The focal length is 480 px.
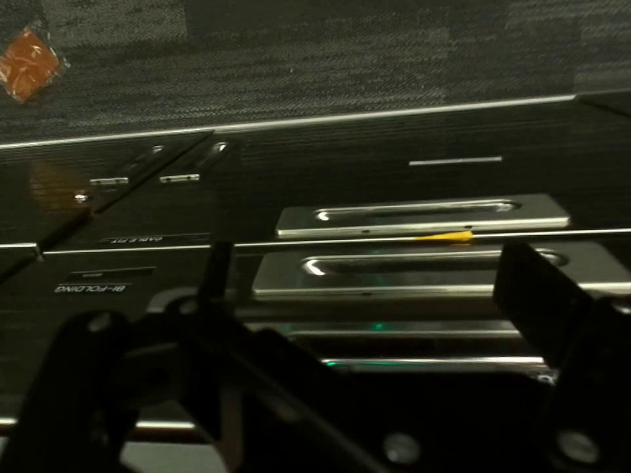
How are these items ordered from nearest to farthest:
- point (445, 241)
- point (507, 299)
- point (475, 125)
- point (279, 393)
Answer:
point (279, 393), point (507, 299), point (445, 241), point (475, 125)

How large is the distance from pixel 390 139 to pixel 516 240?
0.371m

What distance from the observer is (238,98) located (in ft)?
3.588

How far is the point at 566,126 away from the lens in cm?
65.7

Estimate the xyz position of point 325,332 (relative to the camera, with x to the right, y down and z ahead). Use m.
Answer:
(0.005, 0.049, 0.248)

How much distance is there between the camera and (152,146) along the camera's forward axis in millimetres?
799

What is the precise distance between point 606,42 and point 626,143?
1.914 feet

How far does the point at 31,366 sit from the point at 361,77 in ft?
3.114

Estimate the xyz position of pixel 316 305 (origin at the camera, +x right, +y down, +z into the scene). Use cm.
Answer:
(0.0, 3.9, 27.2)

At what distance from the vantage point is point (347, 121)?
33.26 inches

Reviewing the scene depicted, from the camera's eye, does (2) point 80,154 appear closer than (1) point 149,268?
No

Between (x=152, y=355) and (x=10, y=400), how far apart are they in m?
0.152

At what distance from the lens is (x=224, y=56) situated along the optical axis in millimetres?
1059

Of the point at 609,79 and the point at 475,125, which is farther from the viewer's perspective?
the point at 609,79

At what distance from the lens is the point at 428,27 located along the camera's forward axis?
3.311 feet

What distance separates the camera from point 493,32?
1.004 metres

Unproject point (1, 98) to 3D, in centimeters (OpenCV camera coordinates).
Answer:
(-76.9, -33.8, 113.2)

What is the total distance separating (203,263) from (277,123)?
0.602 meters

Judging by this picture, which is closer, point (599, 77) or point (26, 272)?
point (26, 272)

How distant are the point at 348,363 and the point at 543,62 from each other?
3.283 feet

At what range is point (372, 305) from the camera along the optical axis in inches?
10.58

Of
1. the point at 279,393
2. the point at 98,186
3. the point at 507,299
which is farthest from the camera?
the point at 98,186

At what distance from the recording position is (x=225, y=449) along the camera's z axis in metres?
0.101
